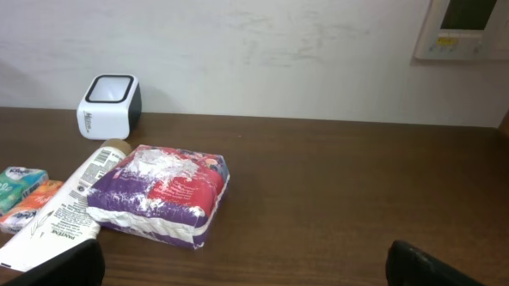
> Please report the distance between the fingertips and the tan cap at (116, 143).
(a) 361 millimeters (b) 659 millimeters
a
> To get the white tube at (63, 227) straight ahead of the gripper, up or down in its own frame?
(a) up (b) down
b
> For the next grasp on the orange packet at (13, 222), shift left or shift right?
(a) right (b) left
b
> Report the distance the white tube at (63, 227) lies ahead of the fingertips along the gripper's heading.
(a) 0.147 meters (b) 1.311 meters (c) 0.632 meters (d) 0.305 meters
a
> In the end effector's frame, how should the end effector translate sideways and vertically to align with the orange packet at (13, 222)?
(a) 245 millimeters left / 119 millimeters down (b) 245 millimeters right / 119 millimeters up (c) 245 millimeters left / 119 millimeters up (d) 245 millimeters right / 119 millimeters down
a
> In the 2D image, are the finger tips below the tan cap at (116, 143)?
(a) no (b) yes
b
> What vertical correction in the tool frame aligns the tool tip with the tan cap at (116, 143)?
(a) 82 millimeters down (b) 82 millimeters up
a
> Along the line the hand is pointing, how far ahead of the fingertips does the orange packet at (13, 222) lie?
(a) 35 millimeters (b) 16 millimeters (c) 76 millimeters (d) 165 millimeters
d
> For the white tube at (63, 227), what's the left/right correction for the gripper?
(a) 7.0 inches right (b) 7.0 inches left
b
